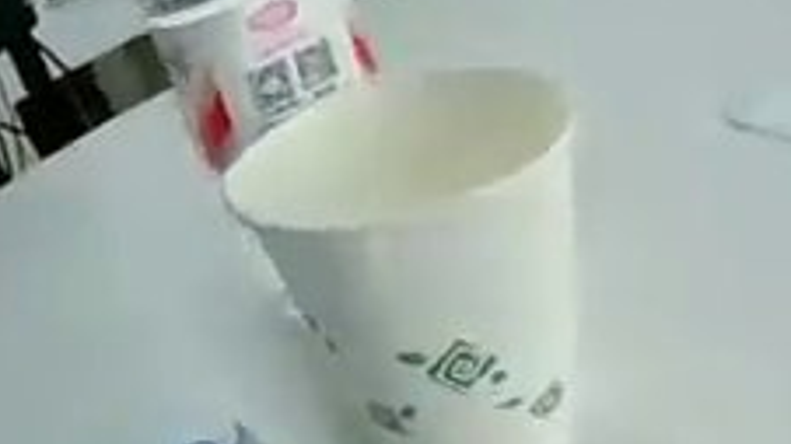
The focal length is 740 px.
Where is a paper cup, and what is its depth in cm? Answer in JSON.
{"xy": [449, 270], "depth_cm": 13.5}
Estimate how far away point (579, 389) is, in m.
0.19
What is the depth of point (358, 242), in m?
0.13
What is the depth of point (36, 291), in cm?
34.6
